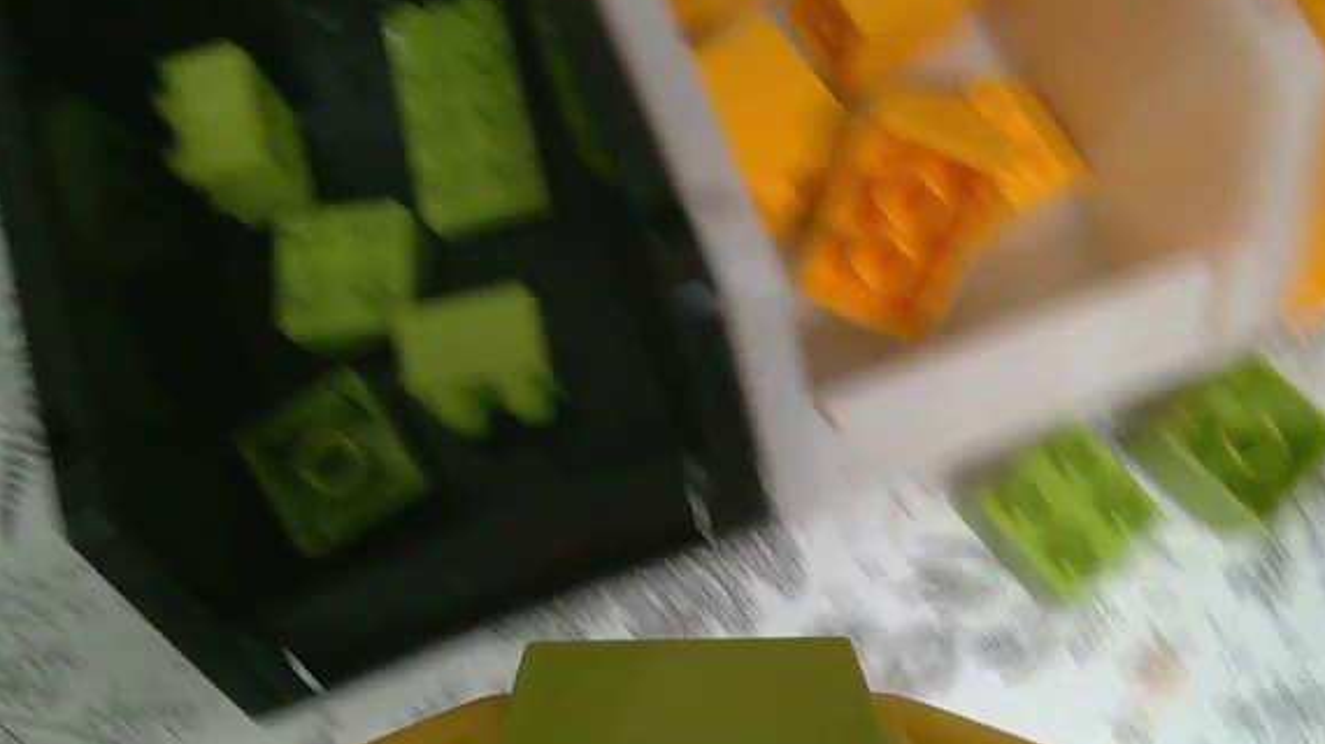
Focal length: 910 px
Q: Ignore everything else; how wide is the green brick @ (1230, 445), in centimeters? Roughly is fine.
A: Best guess: 4 centimeters.
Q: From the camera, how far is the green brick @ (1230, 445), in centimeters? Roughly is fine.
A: About 21 centimeters.
